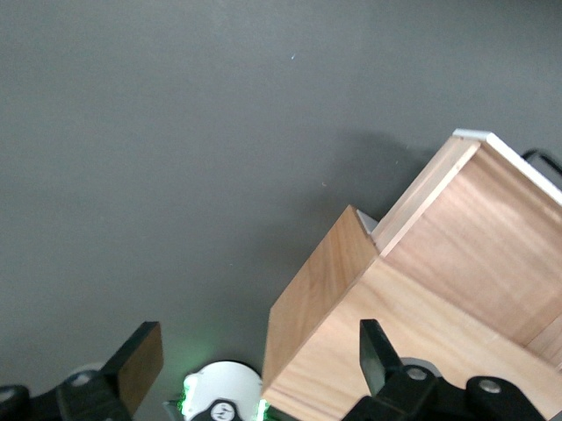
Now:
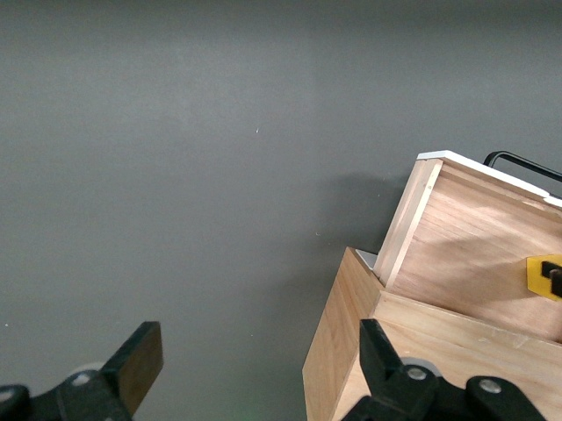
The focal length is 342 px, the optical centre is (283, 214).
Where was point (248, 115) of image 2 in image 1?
[287, 36]
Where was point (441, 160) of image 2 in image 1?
[479, 143]
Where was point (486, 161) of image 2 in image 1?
[523, 157]
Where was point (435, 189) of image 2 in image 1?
[460, 172]
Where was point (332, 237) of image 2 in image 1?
[337, 191]
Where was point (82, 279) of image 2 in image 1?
[73, 165]
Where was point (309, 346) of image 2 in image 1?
[284, 288]
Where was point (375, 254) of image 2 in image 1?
[375, 220]
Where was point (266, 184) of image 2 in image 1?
[286, 118]
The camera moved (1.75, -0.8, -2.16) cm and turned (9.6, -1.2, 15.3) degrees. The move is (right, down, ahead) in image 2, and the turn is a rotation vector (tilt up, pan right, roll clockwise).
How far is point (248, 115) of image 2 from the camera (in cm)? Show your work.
Same point in image 1: (287, 36)
Lens distortion: small
Corrected for the turn = (287, 36) rotated by (-9.6, 1.2, -15.3) degrees = (257, 107)
Disparity in x = 257 − 248 = 9 px, too small to triangulate
Depth by eye ≈ 56.1 cm
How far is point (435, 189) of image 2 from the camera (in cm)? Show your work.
Same point in image 1: (460, 172)
Lens distortion: small
Corrected for the turn = (460, 172) rotated by (-9.6, 1.2, -15.3) degrees = (456, 183)
Disparity in x = 456 − 435 = 21 px
Pixels from centre = 456 − 283 = 173 px
Depth = (focal length × move right − pixels from centre × move ahead) ÷ disparity = (342 × 1.75 − 173 × (-2.16)) ÷ 21 = (598.5 − (-373.68)) ÷ 21 = 972.18 ÷ 21 = 46.3 cm
